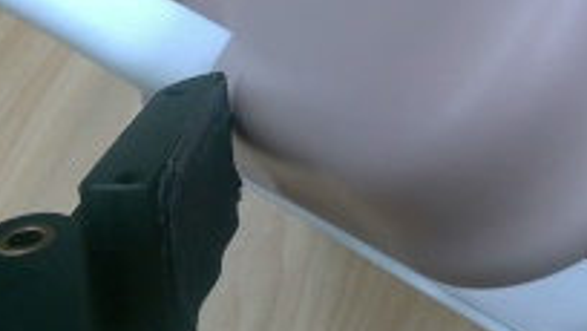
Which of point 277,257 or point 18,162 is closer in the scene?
point 277,257

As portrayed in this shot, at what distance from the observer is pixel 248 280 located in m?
0.318

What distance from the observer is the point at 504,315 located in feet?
0.580

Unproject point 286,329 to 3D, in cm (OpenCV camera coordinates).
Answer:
(-0.3, 7.9, 30.8)

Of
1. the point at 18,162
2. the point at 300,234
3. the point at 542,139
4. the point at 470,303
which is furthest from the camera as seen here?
the point at 18,162

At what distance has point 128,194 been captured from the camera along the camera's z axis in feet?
0.260

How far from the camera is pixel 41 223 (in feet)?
0.261

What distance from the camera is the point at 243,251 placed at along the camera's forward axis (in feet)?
1.055

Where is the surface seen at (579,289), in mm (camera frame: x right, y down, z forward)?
(89, 38, 187)

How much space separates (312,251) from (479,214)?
0.238m

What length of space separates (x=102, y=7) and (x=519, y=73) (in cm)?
9.4

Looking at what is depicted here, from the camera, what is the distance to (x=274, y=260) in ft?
1.040

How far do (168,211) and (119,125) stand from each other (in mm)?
284

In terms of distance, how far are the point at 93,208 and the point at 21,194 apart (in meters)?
0.303

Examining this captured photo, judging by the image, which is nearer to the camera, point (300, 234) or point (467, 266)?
point (467, 266)

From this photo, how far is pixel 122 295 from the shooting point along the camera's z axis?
0.084 meters

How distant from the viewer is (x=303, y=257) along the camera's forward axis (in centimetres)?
31.4

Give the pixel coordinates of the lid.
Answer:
(496, 35)
